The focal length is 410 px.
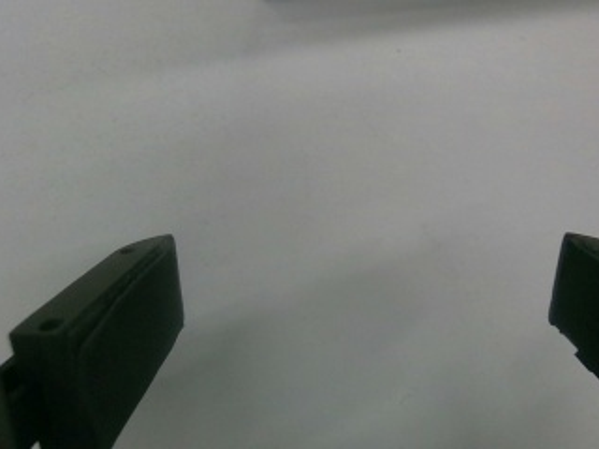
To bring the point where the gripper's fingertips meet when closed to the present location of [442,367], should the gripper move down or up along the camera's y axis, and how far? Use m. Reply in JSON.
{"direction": "down", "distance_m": 0.037}

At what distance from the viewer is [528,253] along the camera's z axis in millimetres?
145

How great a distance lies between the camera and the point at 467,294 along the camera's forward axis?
135 millimetres

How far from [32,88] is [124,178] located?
0.195 feet

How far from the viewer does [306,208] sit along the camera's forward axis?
0.147m

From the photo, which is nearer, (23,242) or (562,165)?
(23,242)

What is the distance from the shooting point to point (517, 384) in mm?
123

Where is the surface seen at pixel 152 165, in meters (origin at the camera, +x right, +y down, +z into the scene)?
(-0.053, -0.021, 0.151)

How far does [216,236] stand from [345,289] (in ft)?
0.153

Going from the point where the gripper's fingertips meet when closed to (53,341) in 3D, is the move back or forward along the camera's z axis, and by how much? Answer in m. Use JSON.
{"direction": "back", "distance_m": 0.054}

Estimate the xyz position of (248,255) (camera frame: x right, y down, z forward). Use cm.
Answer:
(-1.7, 1.0, 13.7)

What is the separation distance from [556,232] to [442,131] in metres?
0.061

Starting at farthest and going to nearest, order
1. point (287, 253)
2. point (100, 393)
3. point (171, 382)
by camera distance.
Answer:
point (287, 253) → point (171, 382) → point (100, 393)

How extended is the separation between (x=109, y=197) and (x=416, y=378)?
0.385ft

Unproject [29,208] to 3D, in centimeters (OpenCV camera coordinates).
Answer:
(-8.9, -0.5, 13.9)

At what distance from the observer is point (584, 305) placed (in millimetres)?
79

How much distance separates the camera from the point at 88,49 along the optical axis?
0.586 feet

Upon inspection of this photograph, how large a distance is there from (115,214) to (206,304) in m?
0.045

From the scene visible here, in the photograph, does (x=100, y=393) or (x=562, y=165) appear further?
(x=562, y=165)

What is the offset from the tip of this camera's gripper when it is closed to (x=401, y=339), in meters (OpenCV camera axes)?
(0.015, 0.029, 0.014)

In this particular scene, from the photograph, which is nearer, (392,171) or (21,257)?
(21,257)

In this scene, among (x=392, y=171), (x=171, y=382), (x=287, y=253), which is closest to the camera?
(x=171, y=382)

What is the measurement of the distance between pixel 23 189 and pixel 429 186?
0.145 metres

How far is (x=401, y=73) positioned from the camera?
18.8 cm

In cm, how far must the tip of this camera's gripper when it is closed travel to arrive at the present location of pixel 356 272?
2.5

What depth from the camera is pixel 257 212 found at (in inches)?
5.70

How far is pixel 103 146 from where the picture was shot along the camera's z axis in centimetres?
15.4
